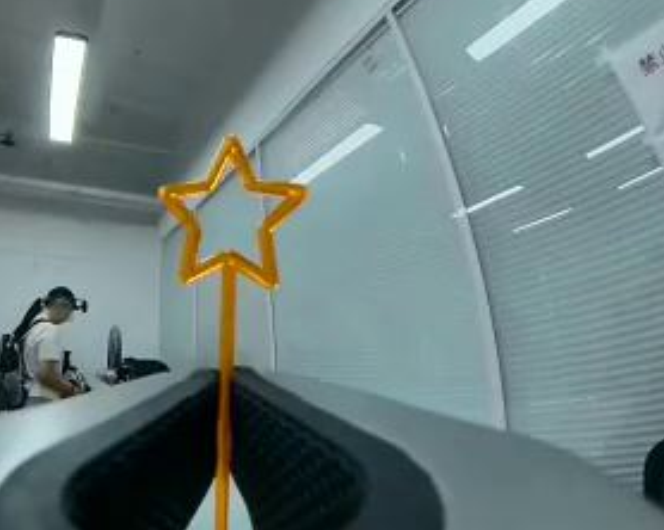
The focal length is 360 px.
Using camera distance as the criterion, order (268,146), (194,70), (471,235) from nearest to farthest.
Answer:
(471,235)
(268,146)
(194,70)

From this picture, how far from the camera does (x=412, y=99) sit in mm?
1260

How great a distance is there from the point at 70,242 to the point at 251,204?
257.5 cm

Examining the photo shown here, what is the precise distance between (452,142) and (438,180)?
5.16 inches

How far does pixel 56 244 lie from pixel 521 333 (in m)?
4.058

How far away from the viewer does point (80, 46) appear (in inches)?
58.58

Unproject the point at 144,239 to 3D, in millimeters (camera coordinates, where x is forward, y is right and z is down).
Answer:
(3799, -2140, -235)

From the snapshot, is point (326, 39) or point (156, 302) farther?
point (156, 302)

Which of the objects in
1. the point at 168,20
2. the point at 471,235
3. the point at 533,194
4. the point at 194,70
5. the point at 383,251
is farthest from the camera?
the point at 194,70

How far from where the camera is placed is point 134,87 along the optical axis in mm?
2870

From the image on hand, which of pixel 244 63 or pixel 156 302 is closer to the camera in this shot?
pixel 244 63

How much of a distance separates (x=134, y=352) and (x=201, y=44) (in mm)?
3157

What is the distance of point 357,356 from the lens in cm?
143.8

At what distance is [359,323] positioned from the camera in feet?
4.726

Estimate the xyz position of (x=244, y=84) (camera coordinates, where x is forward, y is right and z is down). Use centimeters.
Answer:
(231.0, -57.8, -128.1)

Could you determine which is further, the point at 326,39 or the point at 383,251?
the point at 326,39

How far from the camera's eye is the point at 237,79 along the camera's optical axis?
2419mm

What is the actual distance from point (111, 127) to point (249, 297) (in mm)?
2937

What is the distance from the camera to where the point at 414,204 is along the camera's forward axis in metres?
1.263

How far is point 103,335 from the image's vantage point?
3.291 m

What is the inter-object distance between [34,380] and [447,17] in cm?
267.8

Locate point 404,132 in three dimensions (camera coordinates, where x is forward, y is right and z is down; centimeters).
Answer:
(129.1, 28.1, -47.0)

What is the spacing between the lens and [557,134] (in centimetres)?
90.5
